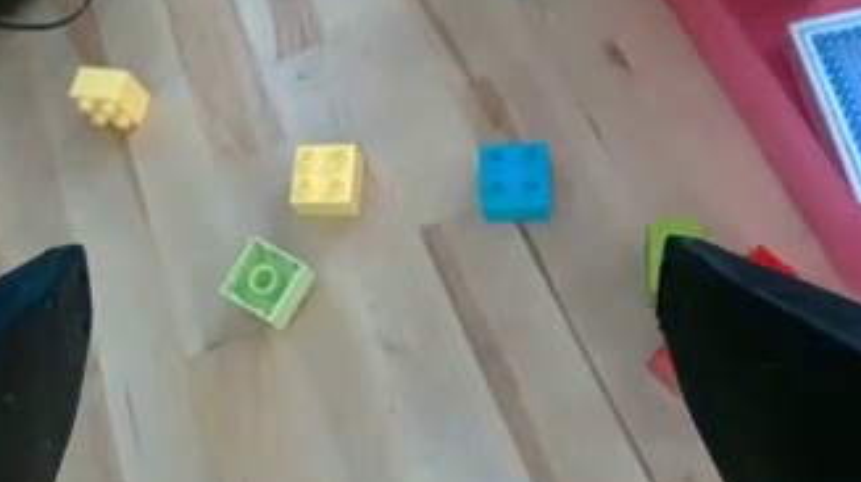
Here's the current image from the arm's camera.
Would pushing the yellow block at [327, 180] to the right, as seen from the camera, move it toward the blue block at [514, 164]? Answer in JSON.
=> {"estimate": "yes"}
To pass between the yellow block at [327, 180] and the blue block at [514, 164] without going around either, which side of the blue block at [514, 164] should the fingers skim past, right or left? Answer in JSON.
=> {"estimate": "left"}
